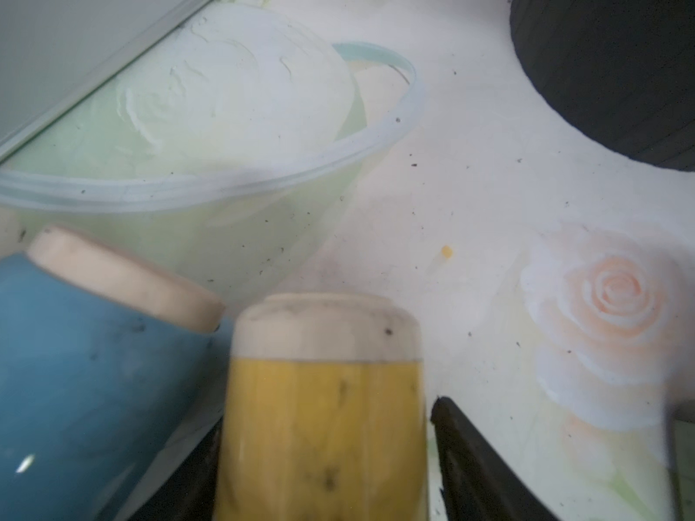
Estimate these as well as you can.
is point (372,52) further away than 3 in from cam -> Yes.
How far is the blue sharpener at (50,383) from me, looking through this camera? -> Approx. 2.2 in.
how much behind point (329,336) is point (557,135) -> Approx. 4.6 in.
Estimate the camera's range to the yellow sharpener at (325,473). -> Approx. 2.0 in.
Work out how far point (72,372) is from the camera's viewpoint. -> Approx. 2.3 in.
